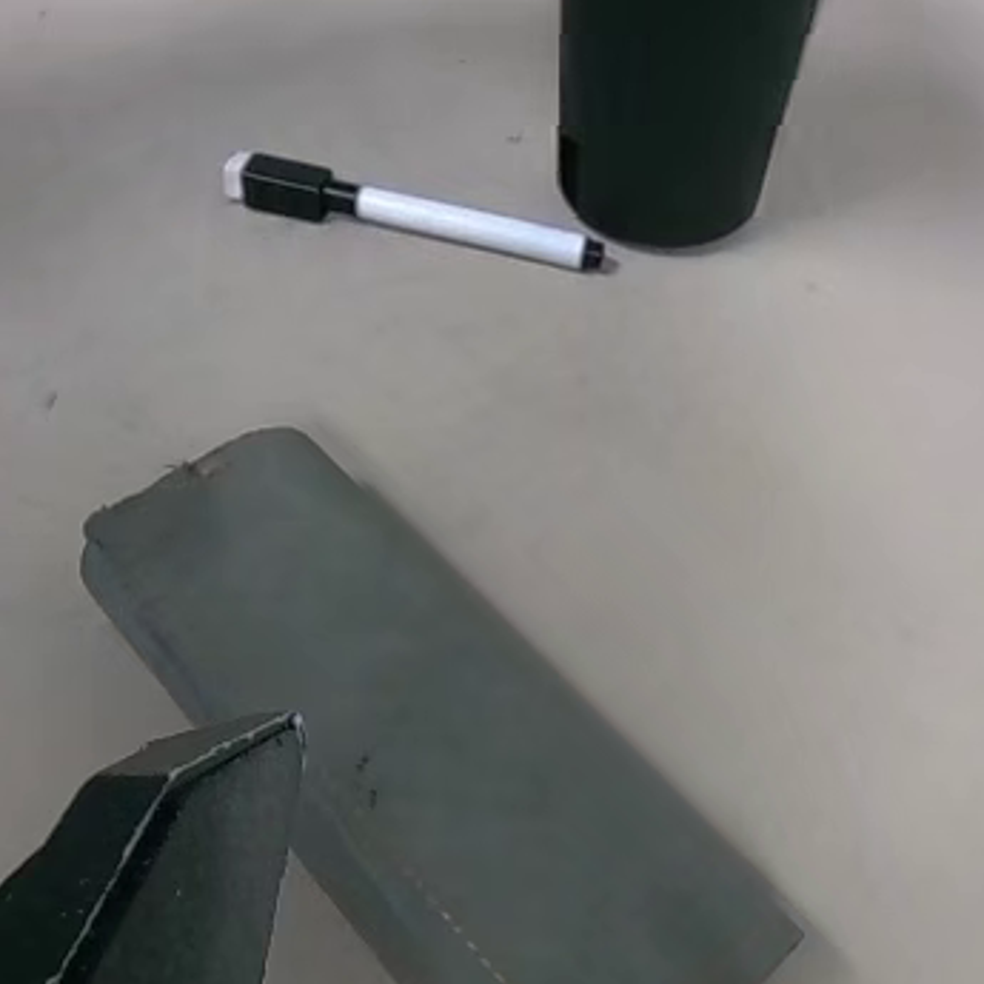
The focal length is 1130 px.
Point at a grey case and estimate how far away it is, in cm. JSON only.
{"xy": [549, 899], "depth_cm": 18.7}
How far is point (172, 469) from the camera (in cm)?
25.0
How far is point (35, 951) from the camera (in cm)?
6.4
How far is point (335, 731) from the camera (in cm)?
20.2
